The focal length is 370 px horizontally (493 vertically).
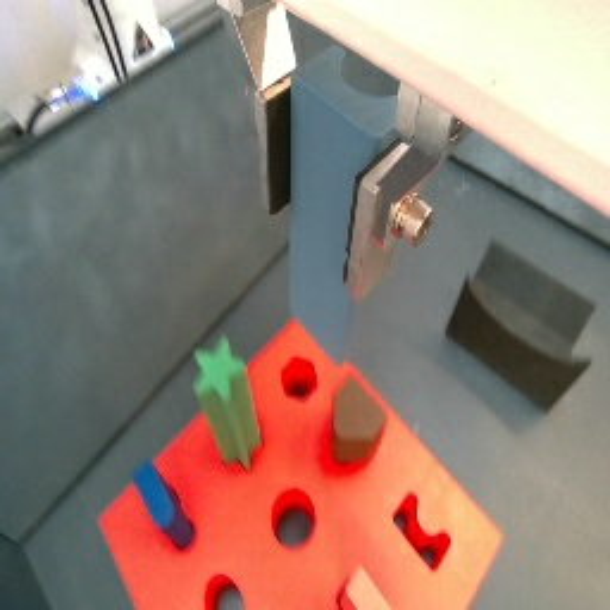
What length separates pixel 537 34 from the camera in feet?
0.210

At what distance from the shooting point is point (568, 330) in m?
0.419

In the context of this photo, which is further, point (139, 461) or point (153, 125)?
point (153, 125)

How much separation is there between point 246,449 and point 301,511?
8.0 cm

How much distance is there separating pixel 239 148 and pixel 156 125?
0.098 metres

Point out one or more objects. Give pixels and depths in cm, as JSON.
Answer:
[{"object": "red board", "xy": [360, 489], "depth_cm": 31.0}]

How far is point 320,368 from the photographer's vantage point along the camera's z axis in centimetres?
36.3

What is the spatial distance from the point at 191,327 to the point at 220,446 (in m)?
0.154

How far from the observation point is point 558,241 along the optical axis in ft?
1.636

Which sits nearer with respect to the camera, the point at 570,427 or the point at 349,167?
the point at 349,167

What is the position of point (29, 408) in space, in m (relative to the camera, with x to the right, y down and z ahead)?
(-0.249, 0.071, 0.343)

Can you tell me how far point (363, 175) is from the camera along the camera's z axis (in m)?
0.114

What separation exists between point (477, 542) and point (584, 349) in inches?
9.90

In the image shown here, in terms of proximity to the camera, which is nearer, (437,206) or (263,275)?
(263,275)

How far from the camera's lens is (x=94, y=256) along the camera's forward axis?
0.373 meters

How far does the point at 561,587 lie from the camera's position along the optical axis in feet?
1.043

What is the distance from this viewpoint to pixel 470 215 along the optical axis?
52.5 cm

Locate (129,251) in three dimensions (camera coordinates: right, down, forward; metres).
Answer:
(-0.177, -0.044, 0.391)
